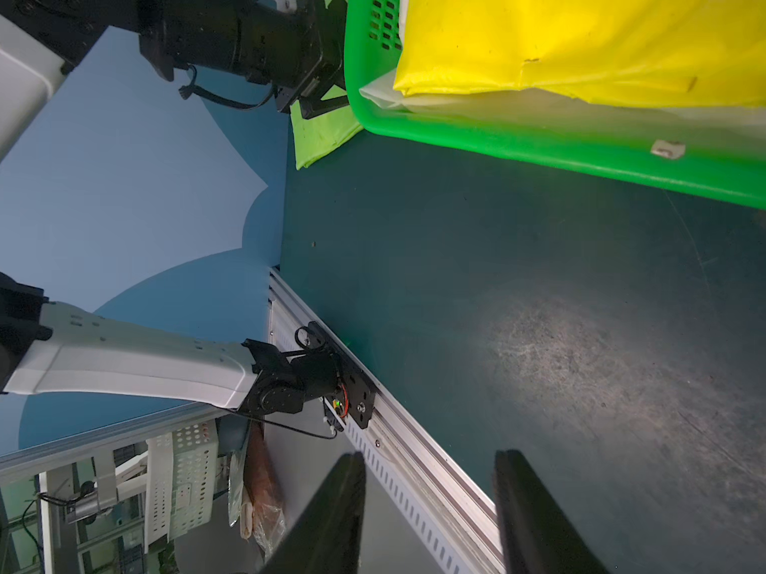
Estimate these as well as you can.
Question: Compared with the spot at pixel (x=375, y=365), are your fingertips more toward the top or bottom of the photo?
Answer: bottom

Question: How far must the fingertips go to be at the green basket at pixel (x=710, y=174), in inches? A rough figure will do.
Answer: 6 inches

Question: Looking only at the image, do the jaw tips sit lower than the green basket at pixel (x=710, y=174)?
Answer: yes

